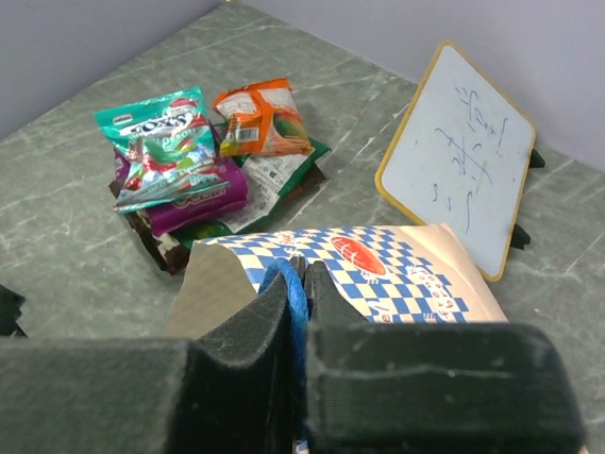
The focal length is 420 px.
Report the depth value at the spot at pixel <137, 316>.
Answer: 21.6 inches
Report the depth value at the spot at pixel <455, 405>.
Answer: 1.3 inches
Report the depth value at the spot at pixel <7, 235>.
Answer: 24.9 inches
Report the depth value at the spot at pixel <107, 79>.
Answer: 31.8 inches
